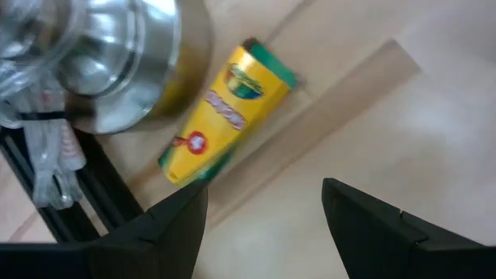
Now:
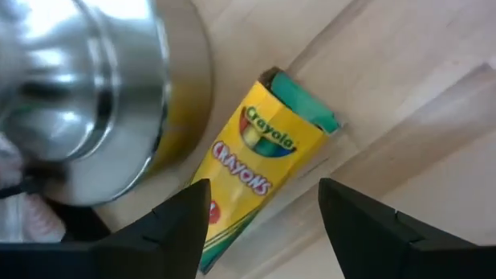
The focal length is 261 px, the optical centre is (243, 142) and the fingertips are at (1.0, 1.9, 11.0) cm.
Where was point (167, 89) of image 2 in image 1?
[172, 62]
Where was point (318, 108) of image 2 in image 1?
[283, 69]
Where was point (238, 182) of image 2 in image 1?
[222, 118]
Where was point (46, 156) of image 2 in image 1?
[82, 92]
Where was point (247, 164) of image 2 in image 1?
[229, 105]
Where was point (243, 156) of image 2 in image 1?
[226, 98]
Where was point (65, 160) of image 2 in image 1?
[93, 98]
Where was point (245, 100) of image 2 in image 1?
[231, 58]
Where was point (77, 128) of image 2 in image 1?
[107, 74]
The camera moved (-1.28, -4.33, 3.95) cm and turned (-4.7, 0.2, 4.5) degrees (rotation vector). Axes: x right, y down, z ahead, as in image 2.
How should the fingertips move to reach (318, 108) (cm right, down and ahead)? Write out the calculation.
Same point in image 1: (283, 69)
Lens distortion: small
Corrected for the turn = (283, 69) rotated by (4.7, -0.2, -4.5) degrees = (276, 42)
Shift in y = 42 - 108 = -66 px
Pixels from centre = 42 - 142 = -100 px
Depth = (focal length * move down - pixels from centre * move ahead) / shift = (261 * (-4.33) - (-100) * 3.95) / (-66) = (-1130.13 - (-395)) / (-66) = -735.13 / (-66) = 11.1 cm
Right of the camera = (x - centre x) * depth / focal length = (318 - 243) * 11.1 / 261 = 3.2 cm
Down from the camera = (y - centre y) * depth / focal length = (108 - 142) * 11.1 / 261 = -1.4 cm
From the fingertips = (right, down, depth) - fingertips = (3.2, -1.4, 11.1) - (1.0, 1.9, 11.0) = (2.2, -3.3, 0.1) cm
Between the fingers? no
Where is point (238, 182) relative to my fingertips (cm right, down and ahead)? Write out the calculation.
Same point in image 1: (222, 118)
Lens distortion: small
Corrected for the turn = (222, 118) rotated by (4.7, -0.2, -4.5) degrees = (218, 98)
Shift in y = 98 - 182 = -84 px
Pixels from centre = 98 - 142 = -44 px
Depth = (focal length * move down - pixels from centre * move ahead) / shift = (261 * (-4.33) - (-44) * 3.95) / (-84) = (-1130.13 - (-173.8)) / (-84) = -956.33 / (-84) = 11.4 cm
Right of the camera = (x - centre x) * depth / focal length = (238 - 243) * 11.4 / 261 = -0.2 cm
Down from the camera = (y - centre y) * depth / focal length = (182 - 142) * 11.4 / 261 = 1.7 cm
From the fingertips = (right, down, depth) - fingertips = (-0.2, 1.7, 11.4) - (1.0, 1.9, 11.0) = (-1.2, -0.2, 0.4) cm
Between the fingers? yes
